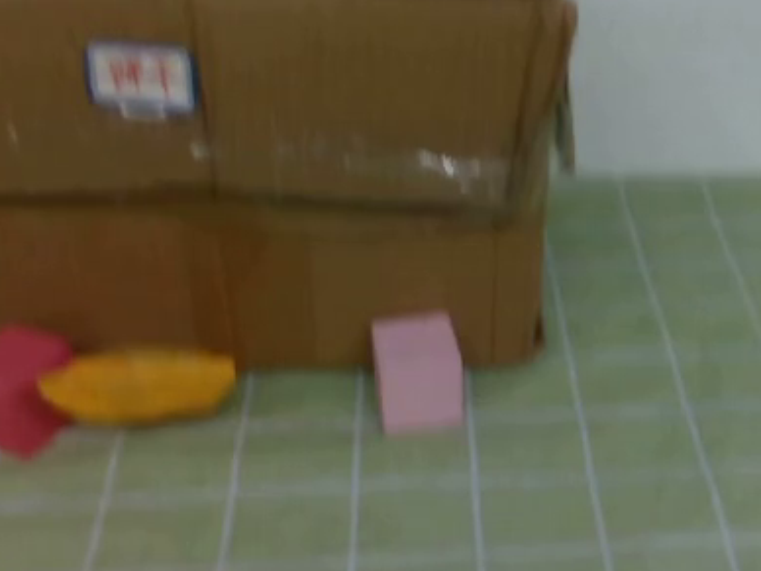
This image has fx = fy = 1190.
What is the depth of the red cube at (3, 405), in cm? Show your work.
True span ≈ 5.0 cm
Edges: (0, 448), (11, 328)
Span in the image = √((11 - 0)² + (448 - 328)²) = 121 px
Distance = focal length × true span / span in the image = 1190 × 5.0 / 121 = 49.2 cm
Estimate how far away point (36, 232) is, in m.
0.48
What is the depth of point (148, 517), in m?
0.47
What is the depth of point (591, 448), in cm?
52.3
